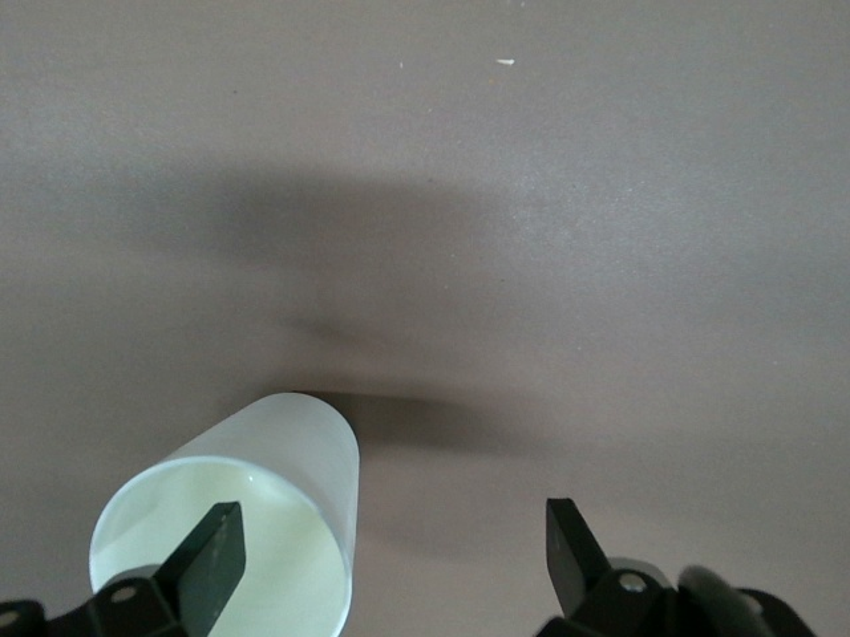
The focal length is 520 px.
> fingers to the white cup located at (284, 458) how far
approx. 1.5 in
